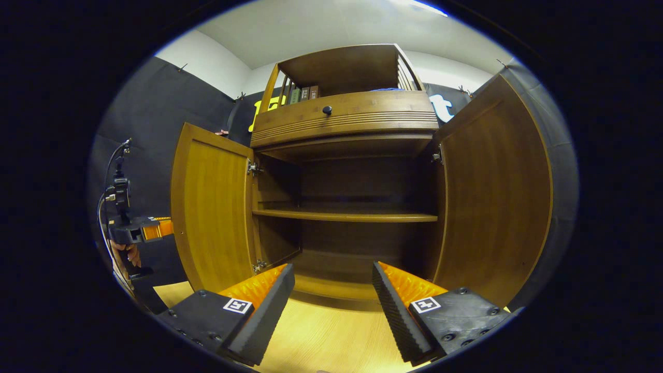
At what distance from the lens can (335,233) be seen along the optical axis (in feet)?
2.31

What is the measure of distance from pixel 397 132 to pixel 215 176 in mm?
461

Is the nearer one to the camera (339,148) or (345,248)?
(339,148)

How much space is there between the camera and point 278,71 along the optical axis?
56.8cm

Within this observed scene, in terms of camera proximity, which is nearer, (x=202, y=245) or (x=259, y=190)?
(x=202, y=245)

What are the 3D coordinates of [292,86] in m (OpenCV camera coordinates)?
(-0.229, -0.671, 0.748)

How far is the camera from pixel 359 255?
2.199 feet

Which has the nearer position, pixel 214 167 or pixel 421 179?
pixel 214 167

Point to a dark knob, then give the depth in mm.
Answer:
(327, 110), 382 mm

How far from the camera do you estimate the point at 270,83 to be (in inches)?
20.65

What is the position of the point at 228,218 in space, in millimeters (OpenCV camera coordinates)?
(-277, 84, 371)

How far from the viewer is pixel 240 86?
3.385 ft

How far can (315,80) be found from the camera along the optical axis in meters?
0.71

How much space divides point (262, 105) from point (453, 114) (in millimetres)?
1144

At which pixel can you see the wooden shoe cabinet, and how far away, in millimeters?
(345, 122), 384 millimeters

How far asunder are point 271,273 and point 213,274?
33.7cm

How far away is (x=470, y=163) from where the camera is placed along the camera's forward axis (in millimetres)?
203

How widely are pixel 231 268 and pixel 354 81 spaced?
1.07m

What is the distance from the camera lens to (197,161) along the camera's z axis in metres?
0.28
